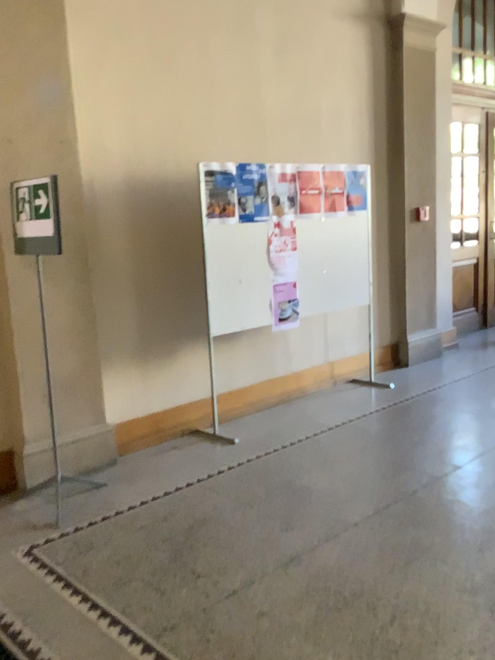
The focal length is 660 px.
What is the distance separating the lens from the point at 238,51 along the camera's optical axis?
190 inches

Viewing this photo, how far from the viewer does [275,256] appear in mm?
4903

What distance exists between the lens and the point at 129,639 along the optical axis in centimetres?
247

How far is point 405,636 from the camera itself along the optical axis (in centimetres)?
240

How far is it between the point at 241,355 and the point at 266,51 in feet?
7.58

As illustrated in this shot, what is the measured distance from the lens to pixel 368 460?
4.07m

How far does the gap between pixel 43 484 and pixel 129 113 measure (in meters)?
2.43

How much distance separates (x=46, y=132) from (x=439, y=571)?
3.13 metres

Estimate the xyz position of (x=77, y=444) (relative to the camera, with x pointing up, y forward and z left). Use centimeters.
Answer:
(-72, 414, 107)

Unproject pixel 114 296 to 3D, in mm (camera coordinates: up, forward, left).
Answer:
(226, 4379, 887)

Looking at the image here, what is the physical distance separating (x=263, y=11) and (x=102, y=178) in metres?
1.89

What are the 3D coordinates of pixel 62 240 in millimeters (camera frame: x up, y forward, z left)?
(533, 3898, 1103)

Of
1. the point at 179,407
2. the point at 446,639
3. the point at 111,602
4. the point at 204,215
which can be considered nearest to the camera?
the point at 446,639

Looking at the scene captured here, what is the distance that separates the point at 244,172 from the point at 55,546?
2789mm

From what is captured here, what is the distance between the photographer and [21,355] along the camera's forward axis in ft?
12.7

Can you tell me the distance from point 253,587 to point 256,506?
0.77 m

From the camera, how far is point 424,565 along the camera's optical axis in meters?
2.86

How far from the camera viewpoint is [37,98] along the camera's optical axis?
3762 millimetres

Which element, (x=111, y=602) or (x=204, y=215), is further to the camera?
(x=204, y=215)

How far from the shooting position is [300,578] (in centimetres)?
282

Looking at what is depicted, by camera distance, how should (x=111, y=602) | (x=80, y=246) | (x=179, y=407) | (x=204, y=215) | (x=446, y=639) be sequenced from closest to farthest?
(x=446, y=639) → (x=111, y=602) → (x=80, y=246) → (x=204, y=215) → (x=179, y=407)

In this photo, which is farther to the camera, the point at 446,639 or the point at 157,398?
the point at 157,398
